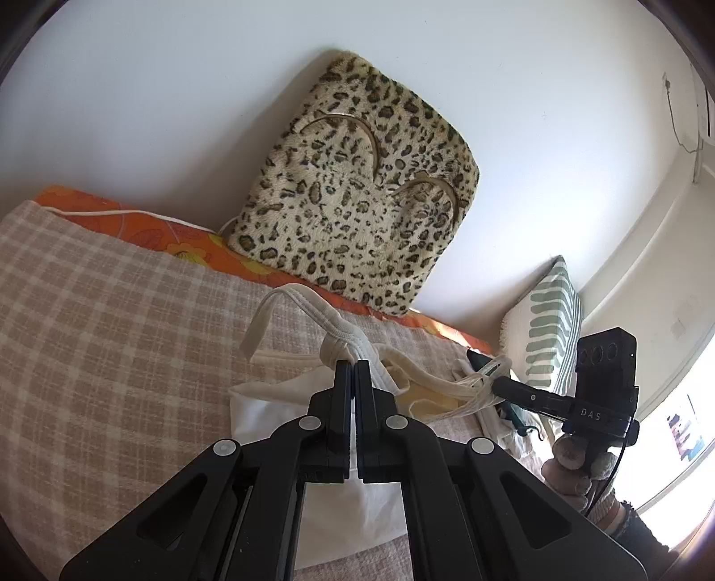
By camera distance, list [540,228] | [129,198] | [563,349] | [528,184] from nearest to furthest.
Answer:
[129,198] < [528,184] < [540,228] < [563,349]

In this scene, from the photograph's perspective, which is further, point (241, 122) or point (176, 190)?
point (176, 190)

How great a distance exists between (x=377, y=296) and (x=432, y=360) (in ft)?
0.519

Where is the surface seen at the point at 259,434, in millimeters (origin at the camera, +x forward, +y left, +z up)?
(197, 77, -114)

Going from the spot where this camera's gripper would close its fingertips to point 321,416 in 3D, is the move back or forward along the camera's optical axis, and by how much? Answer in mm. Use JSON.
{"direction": "back", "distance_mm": 50}

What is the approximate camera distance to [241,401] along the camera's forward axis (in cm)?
21.4

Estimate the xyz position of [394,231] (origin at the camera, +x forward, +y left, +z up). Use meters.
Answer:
(0.466, -0.072, 0.113)

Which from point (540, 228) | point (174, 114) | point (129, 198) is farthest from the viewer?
point (540, 228)

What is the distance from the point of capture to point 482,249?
0.661 metres

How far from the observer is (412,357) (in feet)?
1.495

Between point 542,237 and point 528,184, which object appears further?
point 542,237

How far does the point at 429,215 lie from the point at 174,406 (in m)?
0.463

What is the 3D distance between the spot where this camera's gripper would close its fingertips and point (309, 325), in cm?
23.7

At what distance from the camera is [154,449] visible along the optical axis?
142mm

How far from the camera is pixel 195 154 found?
0.347 metres

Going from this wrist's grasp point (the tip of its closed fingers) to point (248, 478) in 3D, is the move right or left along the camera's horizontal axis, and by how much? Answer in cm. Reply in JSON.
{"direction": "left", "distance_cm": 2.9}

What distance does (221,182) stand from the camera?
0.396 m

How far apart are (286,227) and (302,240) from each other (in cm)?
3.3

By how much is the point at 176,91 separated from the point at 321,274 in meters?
0.388

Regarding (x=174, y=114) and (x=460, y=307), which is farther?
(x=460, y=307)

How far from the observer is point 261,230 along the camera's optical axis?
0.370 meters

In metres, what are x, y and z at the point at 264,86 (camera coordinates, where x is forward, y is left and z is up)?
(0.307, 0.133, 0.315)

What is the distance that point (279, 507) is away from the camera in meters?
0.045

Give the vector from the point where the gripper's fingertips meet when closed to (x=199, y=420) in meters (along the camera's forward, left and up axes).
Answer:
(0.055, 0.127, -0.068)

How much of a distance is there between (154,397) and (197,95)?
0.408 m

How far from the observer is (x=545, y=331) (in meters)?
0.767

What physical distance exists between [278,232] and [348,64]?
0.274m
